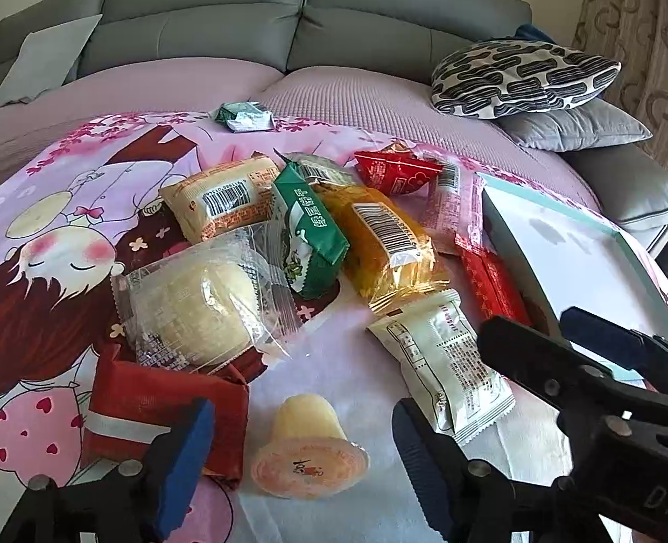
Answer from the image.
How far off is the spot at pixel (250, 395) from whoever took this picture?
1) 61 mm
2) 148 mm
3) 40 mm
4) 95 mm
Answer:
2
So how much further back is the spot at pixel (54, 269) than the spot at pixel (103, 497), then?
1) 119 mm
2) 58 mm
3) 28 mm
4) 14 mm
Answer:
1
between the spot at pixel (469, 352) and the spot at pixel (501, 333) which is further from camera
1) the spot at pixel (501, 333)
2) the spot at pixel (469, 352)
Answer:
2
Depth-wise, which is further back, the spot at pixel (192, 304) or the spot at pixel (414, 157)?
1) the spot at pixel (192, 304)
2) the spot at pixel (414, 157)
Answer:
2
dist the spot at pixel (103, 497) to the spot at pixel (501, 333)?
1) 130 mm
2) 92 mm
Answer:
1
